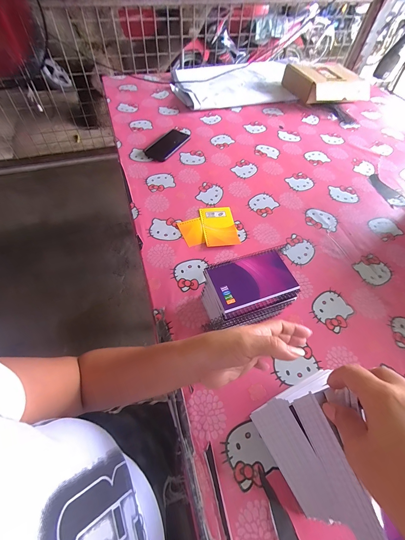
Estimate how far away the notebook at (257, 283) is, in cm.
39.0
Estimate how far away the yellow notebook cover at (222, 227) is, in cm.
59.3
